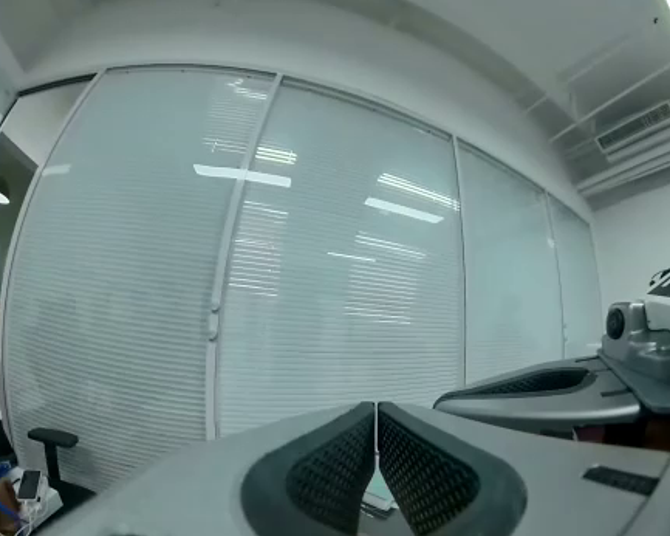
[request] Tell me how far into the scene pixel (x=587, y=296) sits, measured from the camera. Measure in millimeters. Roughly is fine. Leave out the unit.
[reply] 1391
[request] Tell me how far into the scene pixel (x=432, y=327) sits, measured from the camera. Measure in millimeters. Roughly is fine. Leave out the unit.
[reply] 962
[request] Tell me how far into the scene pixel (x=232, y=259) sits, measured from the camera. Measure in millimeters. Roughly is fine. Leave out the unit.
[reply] 840
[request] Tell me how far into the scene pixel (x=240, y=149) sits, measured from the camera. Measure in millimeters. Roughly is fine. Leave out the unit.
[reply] 945
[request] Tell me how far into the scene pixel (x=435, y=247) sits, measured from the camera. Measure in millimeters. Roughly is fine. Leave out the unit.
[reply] 1063
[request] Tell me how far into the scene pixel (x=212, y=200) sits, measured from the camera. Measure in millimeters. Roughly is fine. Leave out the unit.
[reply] 871
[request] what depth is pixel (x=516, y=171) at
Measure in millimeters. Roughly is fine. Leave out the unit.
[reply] 1400
